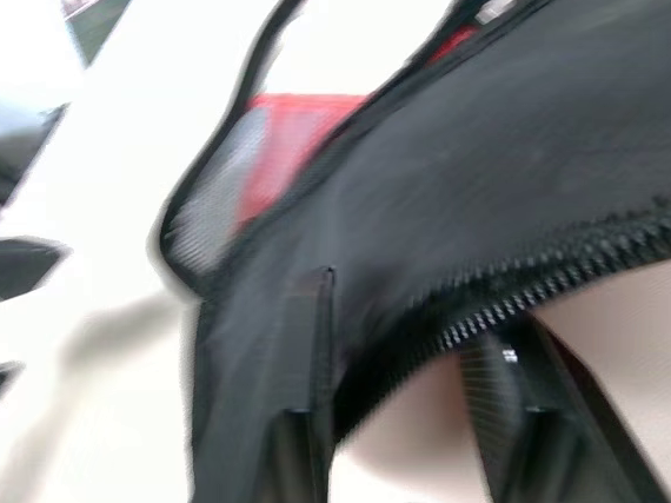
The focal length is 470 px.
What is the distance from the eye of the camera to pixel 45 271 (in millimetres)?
208

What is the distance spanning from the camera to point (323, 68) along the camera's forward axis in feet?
0.903

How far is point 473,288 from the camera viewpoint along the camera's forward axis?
70 mm

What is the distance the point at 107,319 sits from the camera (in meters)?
0.299

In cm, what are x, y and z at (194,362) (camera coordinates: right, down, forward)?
(-5.3, 4.2, 17.6)

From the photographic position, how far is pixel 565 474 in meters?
0.062

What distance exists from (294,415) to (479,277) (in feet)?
0.109

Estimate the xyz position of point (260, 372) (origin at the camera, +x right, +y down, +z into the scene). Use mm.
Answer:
(-10, 17, 65)

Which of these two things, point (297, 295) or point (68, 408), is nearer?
point (297, 295)

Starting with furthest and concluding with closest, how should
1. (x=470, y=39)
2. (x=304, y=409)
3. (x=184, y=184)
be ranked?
(x=184, y=184)
(x=470, y=39)
(x=304, y=409)

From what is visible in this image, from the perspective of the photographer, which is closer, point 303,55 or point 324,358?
point 324,358

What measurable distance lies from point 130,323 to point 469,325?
0.854ft

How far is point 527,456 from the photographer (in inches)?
2.51

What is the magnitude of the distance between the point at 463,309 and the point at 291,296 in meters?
0.028

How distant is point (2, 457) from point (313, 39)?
337 mm

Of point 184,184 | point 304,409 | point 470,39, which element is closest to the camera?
point 304,409

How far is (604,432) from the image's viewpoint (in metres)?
0.061

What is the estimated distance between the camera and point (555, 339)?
0.217 ft

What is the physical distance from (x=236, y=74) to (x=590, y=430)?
1.073ft

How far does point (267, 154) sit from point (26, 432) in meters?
0.242

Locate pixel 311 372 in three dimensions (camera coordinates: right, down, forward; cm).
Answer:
(-0.3, 1.7, 6.5)

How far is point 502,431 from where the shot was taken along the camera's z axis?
2.59 inches

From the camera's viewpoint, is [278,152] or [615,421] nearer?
[615,421]
